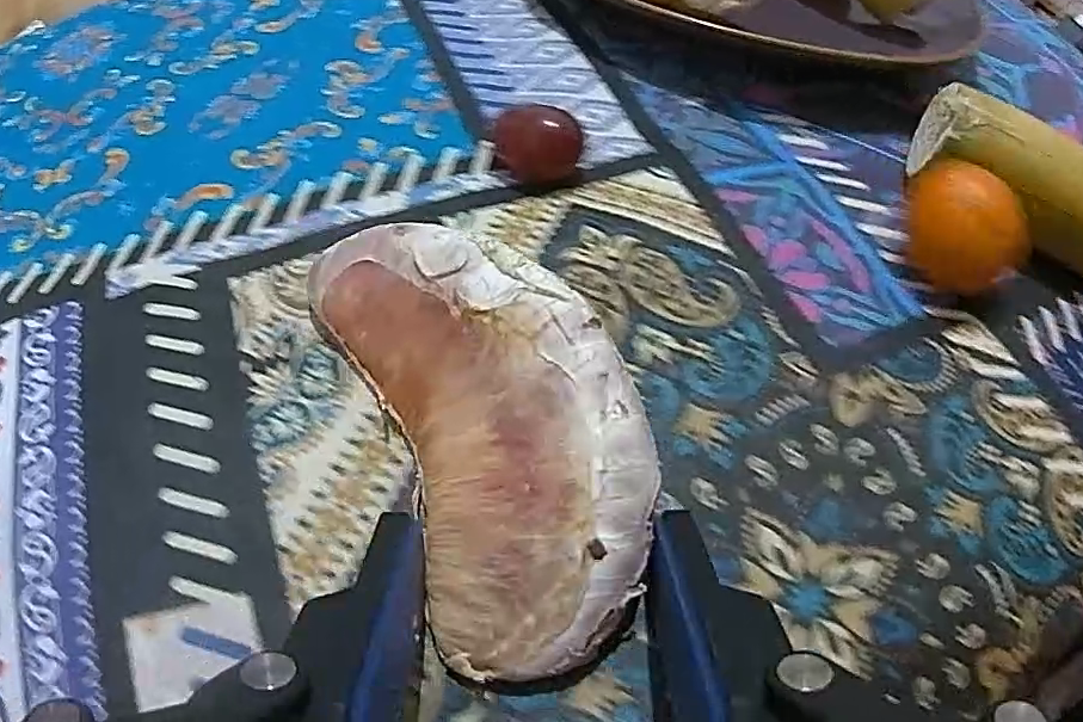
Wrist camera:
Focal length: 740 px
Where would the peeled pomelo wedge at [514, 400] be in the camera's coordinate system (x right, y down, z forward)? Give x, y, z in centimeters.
(-0.4, 0.8, 11.8)
